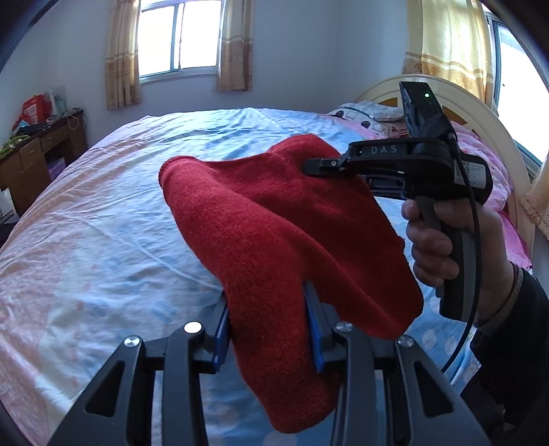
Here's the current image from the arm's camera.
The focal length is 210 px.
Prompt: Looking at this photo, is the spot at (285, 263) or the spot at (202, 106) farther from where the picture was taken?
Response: the spot at (202, 106)

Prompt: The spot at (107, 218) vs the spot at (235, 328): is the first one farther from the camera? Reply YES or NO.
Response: YES

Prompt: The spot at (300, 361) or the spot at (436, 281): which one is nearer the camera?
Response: the spot at (300, 361)

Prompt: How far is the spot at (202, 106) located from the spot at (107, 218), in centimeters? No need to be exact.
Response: 192 cm

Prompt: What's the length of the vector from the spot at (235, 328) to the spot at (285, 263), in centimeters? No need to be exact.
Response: 4 cm

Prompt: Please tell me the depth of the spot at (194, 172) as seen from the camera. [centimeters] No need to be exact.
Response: 15 cm

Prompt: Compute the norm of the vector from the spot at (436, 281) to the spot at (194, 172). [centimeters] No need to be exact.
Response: 21 cm

